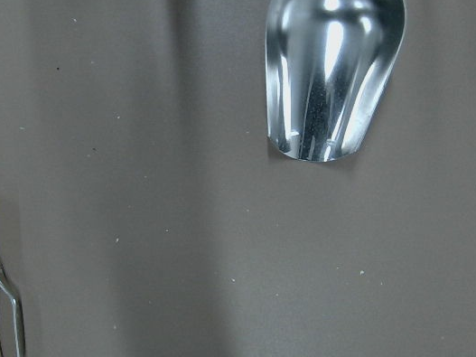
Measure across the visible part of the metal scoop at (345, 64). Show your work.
Actual size ≈ 8.9 cm
Endpoints: (266, 64), (392, 64)
Size in the image = 392 − 266 = 126 px
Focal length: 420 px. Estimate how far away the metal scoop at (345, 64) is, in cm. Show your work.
Depth = focal length × actual size / size in the image = 420 × 8.9 / 126 = 29.7 cm
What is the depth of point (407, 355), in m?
0.326
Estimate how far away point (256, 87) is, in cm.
33.7
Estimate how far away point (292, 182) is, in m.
0.335
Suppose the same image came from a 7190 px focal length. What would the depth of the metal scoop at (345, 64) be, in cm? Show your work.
Depth = focal length × actual size / size in the image = 7190 × 8.9 / 126 = 507.9 cm
